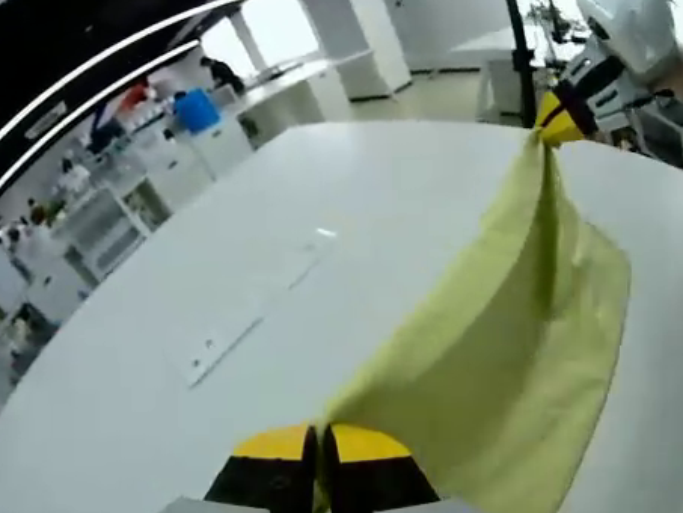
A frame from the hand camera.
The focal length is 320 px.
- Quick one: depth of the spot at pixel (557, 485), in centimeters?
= 14.8
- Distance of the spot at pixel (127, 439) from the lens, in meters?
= 0.299
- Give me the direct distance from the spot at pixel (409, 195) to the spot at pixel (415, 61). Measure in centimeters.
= 483.5
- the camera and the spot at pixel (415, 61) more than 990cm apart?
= No
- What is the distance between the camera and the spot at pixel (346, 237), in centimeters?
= 46.4
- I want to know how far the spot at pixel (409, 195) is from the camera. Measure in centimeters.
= 49.6
